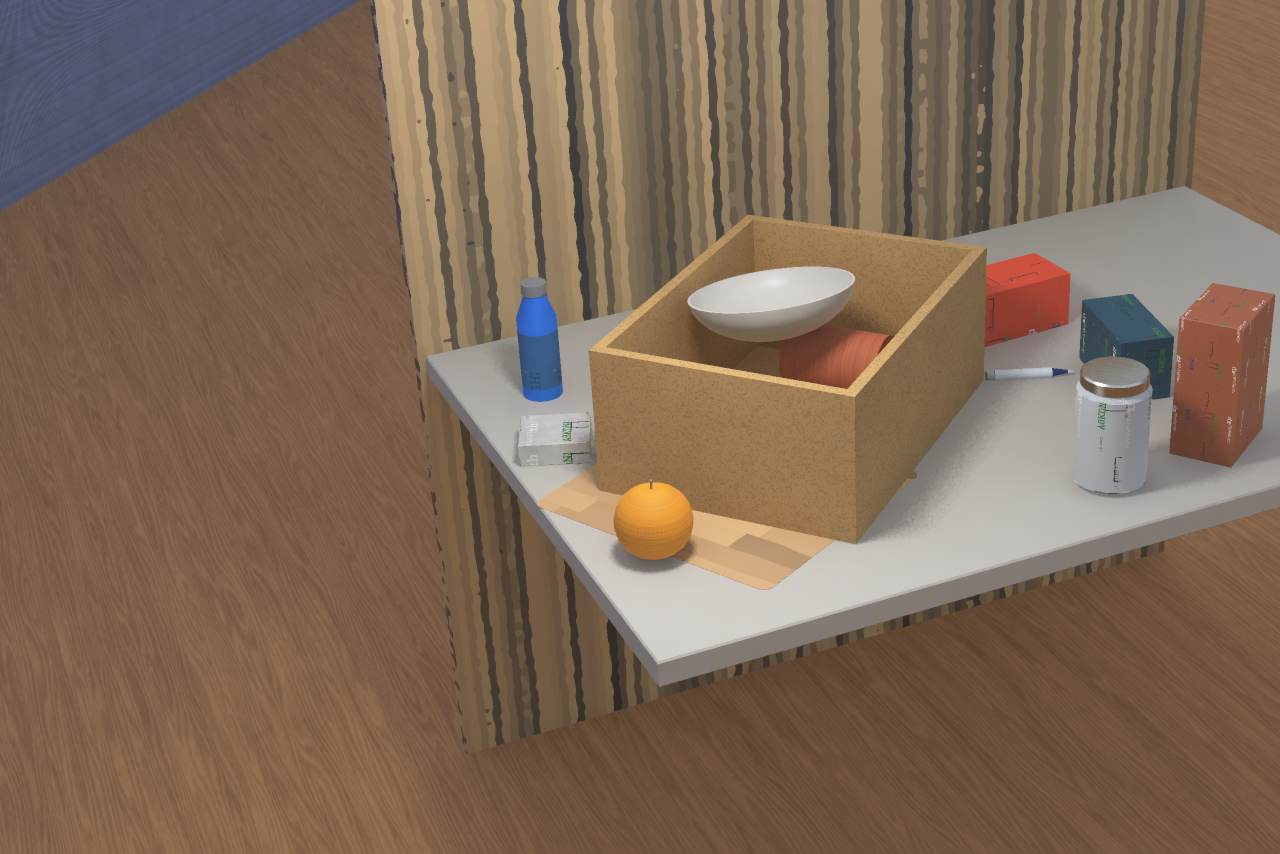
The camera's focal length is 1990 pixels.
depth from camera for the bottle near x=538, y=343
Report lengths in m. 2.33 metres
The point at x=918, y=233 is how far from the camera (m)? 2.71 metres
Would you say the box near x=1221, y=374 sits under 3.8 metres away from the camera? Answer yes or no. Yes
